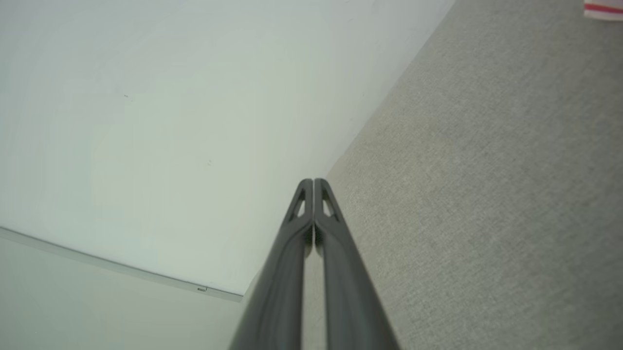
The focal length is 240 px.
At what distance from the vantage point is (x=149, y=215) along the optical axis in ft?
2.603

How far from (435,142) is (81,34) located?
0.758m

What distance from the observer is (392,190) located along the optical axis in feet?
0.867

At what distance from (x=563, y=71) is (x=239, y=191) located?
0.717 meters

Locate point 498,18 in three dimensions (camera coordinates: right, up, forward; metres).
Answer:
(0.191, 0.155, 0.232)

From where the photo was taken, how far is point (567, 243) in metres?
0.121

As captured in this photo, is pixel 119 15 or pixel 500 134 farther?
pixel 119 15

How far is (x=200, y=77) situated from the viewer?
56.4cm

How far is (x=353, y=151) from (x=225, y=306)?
3.416 ft

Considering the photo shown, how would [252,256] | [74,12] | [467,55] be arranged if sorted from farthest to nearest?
1. [252,256]
2. [74,12]
3. [467,55]

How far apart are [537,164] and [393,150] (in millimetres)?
159

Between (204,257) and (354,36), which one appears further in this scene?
(204,257)

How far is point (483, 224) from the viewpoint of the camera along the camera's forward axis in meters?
0.163

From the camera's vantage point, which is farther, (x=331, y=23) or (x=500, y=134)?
(x=331, y=23)

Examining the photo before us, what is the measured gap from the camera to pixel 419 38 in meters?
0.519

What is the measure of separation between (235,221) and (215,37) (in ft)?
1.802

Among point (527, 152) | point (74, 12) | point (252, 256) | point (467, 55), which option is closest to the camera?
point (527, 152)

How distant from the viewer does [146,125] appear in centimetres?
62.8

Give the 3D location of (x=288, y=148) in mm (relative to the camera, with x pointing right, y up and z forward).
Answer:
(-58, 68, 663)

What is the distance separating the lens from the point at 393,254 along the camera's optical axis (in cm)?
22.3

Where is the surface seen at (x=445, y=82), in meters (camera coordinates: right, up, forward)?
(0.152, 0.101, 0.265)

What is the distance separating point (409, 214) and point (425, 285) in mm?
66

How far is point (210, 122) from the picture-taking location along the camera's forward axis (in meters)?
0.623
